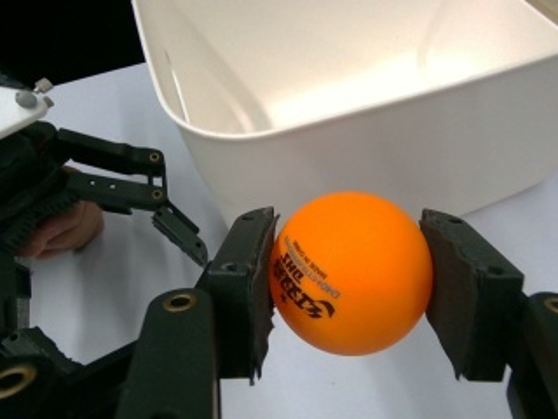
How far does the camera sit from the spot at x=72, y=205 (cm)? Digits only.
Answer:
21.2
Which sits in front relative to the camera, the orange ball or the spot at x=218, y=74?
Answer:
orange ball
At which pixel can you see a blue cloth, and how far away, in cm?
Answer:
not found
